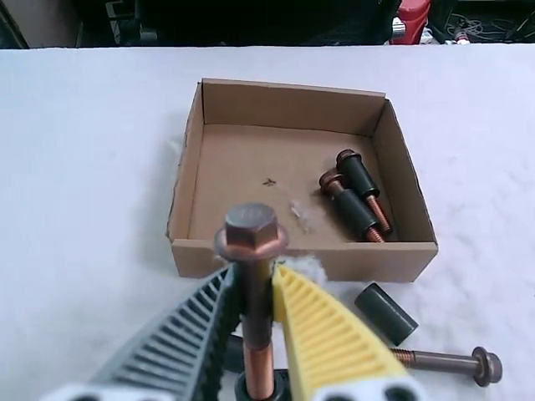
The cardboard box at (x=292, y=99) is fixed in place; which horizontal direction should the loose sleeve at (x=386, y=311) be shifted to reach it? -> Left.
hey, in this photo is the bolt at (x=251, y=233) on the left or right side of the loose sleeve at (x=386, y=311)? -> Left.
Is the 0.9 cm opening of the gripper wide enough for the loose sleeve at (x=386, y=311)? -> No.
In camera depth, does carrying the cardboard box at (x=292, y=99) to the loose sleeve at (x=386, y=311) take it farther from the lens or closer to the lens? -> Closer.
camera-relative depth of the bolt at (x=251, y=233) versus the loose sleeve at (x=386, y=311): farther or closer? -> Closer.
Compared to the bolt at (x=251, y=233), which way vertically is the loose sleeve at (x=386, y=311) in the image, down or up? -> Down.
On screen, must the cardboard box at (x=292, y=99) move down or up to reach the bolt at (x=251, y=233)? -> Down.
